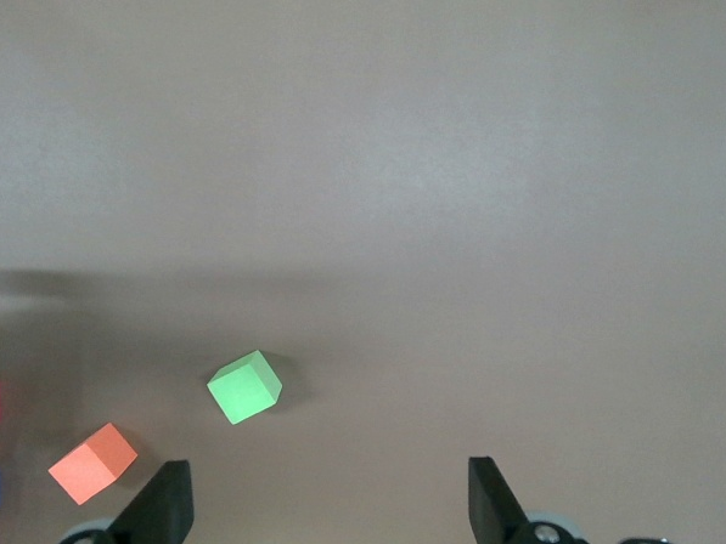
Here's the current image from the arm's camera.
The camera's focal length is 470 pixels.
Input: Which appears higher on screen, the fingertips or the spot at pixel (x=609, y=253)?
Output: the spot at pixel (x=609, y=253)
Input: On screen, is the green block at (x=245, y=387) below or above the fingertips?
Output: above
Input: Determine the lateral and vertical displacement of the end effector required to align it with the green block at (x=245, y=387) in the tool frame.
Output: left: 12.5 cm and down: 9.7 cm
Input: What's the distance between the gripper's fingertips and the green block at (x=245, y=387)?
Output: roughly 41.6 cm
